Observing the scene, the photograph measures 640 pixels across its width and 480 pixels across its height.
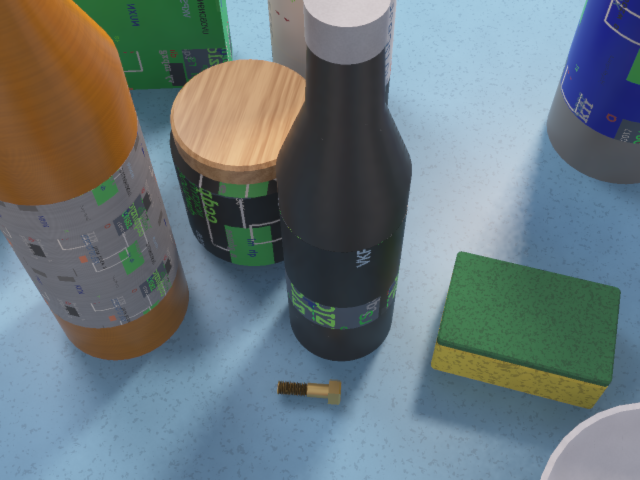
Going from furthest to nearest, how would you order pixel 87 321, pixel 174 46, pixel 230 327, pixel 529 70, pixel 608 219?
pixel 529 70, pixel 174 46, pixel 608 219, pixel 230 327, pixel 87 321

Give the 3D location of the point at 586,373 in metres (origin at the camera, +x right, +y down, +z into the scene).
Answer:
(0.135, 0.067, 0.405)

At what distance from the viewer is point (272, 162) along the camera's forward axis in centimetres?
41.0

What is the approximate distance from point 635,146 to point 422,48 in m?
0.17

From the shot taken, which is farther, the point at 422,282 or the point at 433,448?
the point at 422,282

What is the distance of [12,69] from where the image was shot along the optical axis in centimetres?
28.2

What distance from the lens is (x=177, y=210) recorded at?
20.06 inches

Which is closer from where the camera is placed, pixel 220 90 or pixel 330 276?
pixel 330 276

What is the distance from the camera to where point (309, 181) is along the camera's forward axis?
32.8cm

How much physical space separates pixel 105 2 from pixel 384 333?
0.27 m

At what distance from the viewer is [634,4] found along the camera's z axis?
413mm

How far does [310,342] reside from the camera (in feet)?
1.45

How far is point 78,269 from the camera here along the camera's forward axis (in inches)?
14.58

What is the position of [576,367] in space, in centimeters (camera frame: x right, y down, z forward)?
(13.0, 6.5, 40.7)

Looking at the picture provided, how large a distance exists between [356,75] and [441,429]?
0.724ft

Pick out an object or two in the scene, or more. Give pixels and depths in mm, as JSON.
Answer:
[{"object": "jar", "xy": [235, 155], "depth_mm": 411}, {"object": "bottle", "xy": [343, 185], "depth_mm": 324}]

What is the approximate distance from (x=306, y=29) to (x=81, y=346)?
0.25m

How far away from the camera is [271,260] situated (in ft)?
1.56
